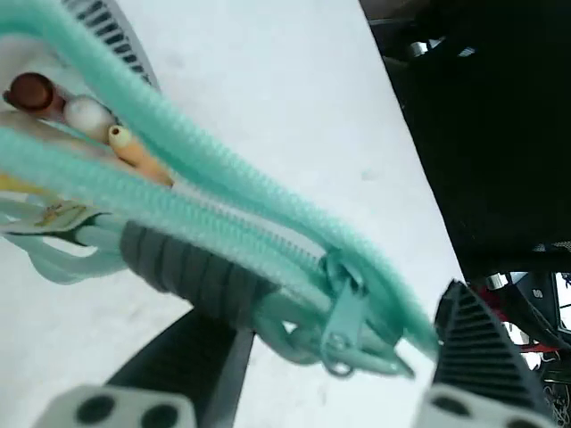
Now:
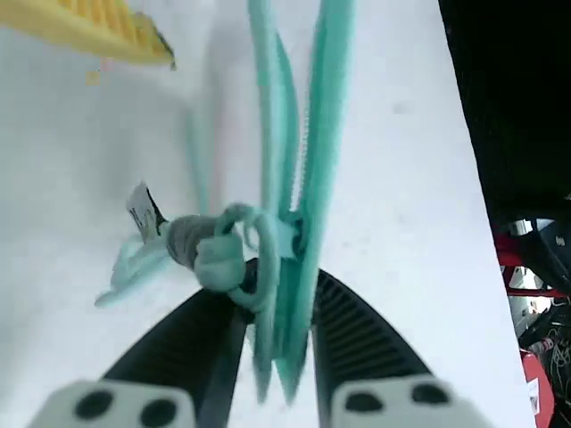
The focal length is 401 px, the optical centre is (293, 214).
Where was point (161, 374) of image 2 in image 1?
on the gripper
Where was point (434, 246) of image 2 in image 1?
[426, 290]
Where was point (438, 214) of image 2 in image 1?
[427, 258]
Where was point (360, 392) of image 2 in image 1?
on the gripper
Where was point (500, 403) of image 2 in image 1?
out of view
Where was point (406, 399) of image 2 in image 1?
on the gripper
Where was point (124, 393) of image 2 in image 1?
on the gripper
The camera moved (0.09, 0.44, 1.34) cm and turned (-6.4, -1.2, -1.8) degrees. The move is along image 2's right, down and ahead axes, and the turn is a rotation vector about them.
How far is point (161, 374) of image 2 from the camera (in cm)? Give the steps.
Match in image 1: it moves with the camera, so can't triangulate
Estimated depth ≈ 8.4 cm
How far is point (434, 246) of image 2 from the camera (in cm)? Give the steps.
Match in image 1: (426, 290)
Lens distortion: small
With the camera's turn undone = (426, 290) rotated by (6.4, 1.2, 1.8) degrees = (432, 249)
Disparity in y = 249 - 246 = 3 px, too small to triangulate
Estimated depth ≈ 43.5 cm
